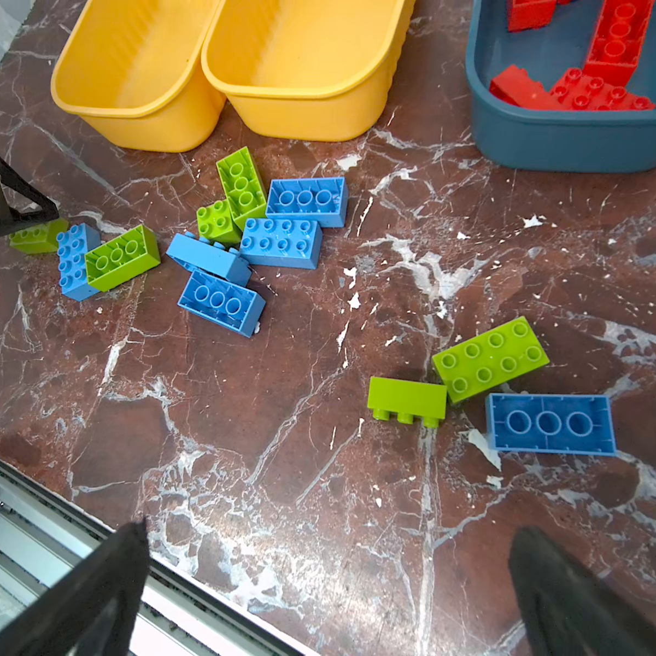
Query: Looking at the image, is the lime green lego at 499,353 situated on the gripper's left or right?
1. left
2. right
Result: 2
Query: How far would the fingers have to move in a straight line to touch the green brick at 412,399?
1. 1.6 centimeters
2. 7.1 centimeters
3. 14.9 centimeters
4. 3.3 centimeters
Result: 3
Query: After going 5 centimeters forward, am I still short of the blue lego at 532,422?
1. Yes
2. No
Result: 1
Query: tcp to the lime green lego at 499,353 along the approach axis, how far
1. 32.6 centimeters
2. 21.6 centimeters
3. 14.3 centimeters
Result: 3
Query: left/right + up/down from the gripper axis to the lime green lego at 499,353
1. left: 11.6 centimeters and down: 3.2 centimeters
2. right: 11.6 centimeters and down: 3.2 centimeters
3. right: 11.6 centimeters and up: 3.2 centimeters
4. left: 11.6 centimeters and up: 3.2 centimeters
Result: 2
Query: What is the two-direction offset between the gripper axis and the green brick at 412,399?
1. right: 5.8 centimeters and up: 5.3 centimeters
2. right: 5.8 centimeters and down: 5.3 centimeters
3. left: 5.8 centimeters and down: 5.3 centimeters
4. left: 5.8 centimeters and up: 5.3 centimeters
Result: 2
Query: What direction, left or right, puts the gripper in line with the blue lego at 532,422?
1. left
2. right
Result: 2
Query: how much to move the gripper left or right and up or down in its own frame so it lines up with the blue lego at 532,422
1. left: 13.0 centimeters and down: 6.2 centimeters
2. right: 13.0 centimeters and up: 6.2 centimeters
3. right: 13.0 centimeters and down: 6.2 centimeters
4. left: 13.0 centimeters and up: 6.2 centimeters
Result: 3
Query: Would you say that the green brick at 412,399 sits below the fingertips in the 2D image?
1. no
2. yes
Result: 1
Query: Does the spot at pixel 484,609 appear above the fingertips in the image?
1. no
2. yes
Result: 1
